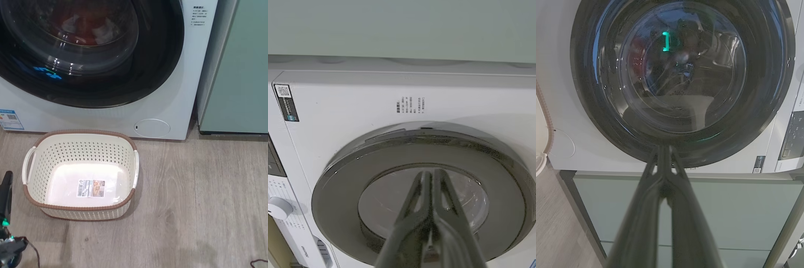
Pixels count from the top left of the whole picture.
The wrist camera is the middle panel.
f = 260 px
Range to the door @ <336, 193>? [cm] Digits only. 52.0
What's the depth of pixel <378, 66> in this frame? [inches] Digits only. 16.6
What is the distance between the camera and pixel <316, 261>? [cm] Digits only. 74.6
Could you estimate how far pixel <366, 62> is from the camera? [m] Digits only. 0.429
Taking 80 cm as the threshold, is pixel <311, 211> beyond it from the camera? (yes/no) no
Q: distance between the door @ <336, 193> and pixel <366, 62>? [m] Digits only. 0.262
